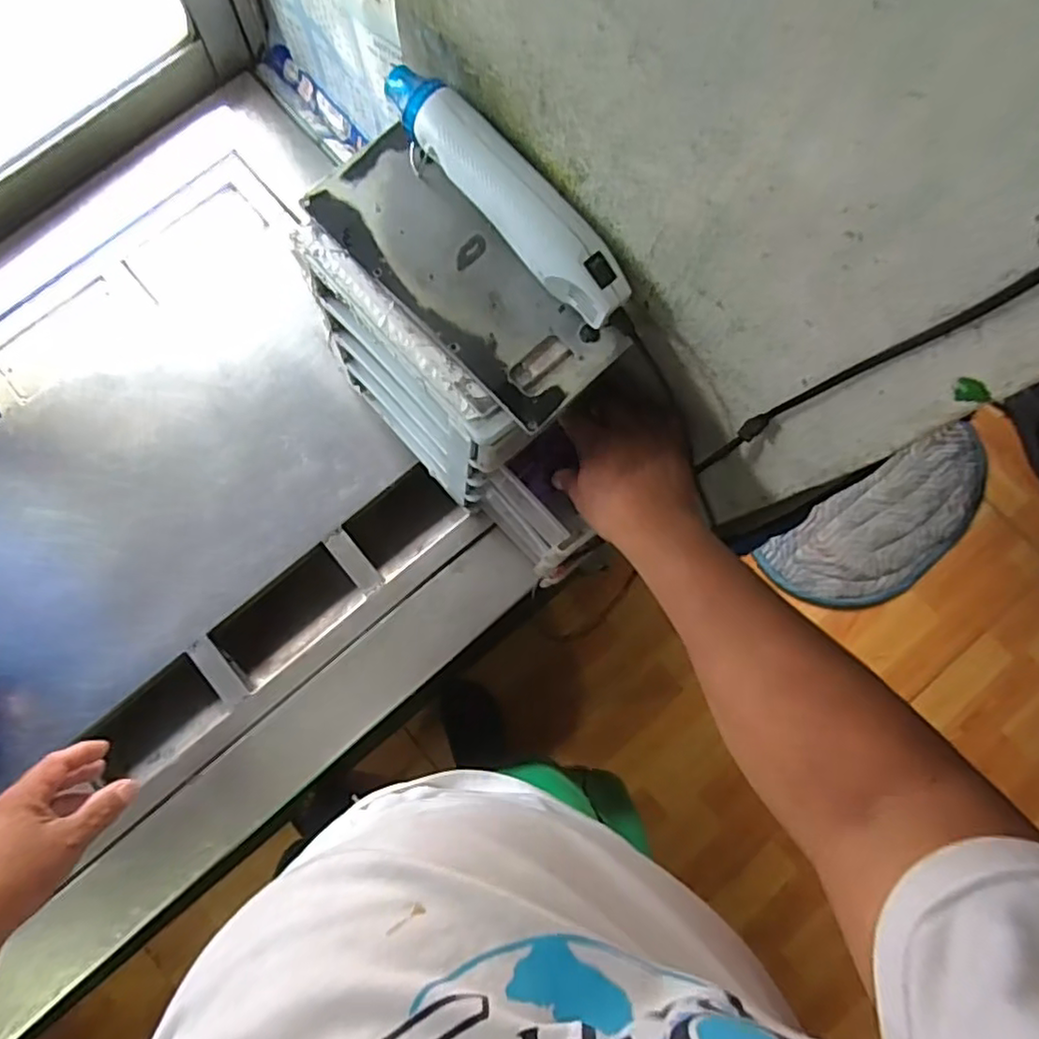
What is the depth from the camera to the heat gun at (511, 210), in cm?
43.6
